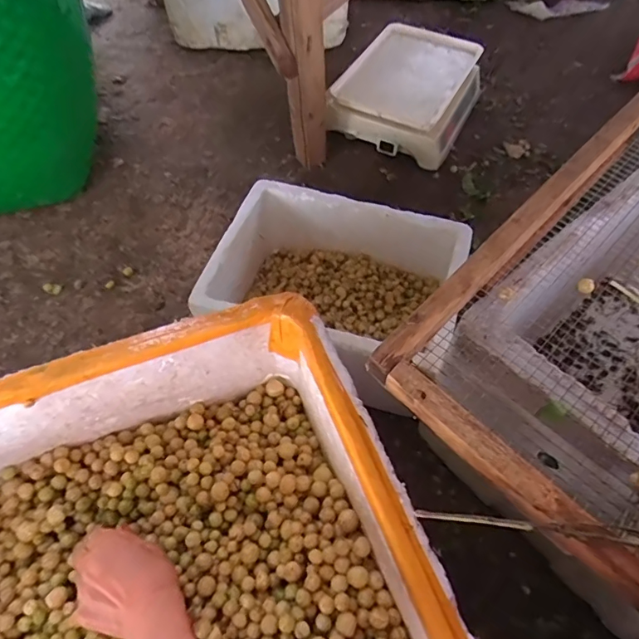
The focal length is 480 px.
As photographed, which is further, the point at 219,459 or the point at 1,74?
the point at 1,74

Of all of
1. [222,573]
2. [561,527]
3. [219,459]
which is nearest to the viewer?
[561,527]

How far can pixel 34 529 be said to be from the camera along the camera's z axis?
0.458 m

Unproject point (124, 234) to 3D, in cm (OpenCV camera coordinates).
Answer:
(-36.9, -16.1, 90.1)

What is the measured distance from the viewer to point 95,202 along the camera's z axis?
94.0 cm

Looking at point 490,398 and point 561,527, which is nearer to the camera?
point 561,527

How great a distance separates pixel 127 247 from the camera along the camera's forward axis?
88.6cm

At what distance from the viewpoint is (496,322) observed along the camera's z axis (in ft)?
1.439

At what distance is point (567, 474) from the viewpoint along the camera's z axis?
0.444 m

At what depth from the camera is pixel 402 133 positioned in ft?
3.105

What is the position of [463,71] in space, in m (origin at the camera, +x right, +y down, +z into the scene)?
(0.304, -0.523, 1.008)

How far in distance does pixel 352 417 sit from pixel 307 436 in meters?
0.145

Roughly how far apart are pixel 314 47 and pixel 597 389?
2.294 feet

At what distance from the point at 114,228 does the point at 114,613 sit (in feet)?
2.315

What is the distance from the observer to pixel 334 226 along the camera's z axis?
2.474 feet

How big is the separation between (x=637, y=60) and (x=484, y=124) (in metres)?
0.461

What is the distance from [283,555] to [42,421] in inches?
10.24

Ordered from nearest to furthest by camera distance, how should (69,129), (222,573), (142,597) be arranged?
1. (142,597)
2. (222,573)
3. (69,129)

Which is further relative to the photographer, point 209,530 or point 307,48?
point 307,48

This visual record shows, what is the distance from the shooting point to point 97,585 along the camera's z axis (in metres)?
0.385

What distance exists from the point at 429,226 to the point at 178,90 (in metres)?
0.763

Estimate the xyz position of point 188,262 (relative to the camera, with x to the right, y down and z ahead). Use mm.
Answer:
(-238, -104, 869)

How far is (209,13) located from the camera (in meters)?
1.114
